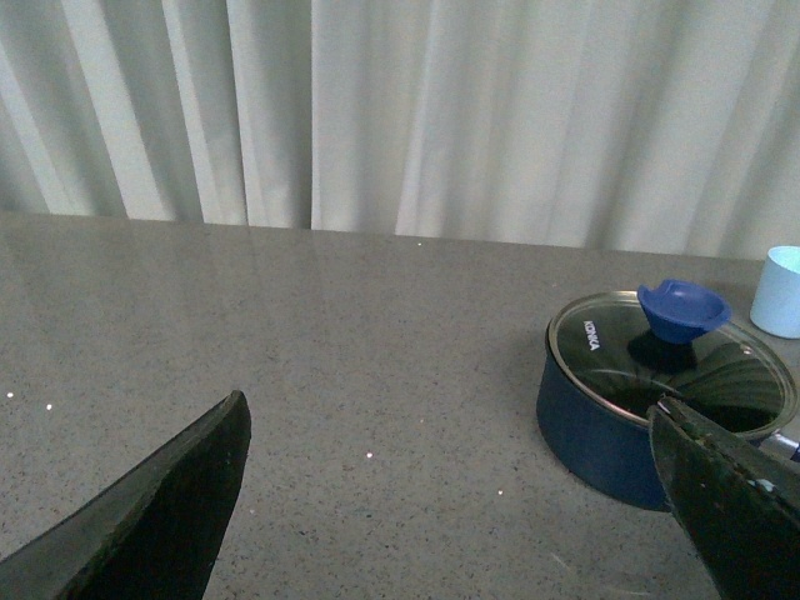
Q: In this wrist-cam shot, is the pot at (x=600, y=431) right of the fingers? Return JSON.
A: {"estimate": true}
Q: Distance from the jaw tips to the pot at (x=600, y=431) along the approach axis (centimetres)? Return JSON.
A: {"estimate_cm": 17.5}
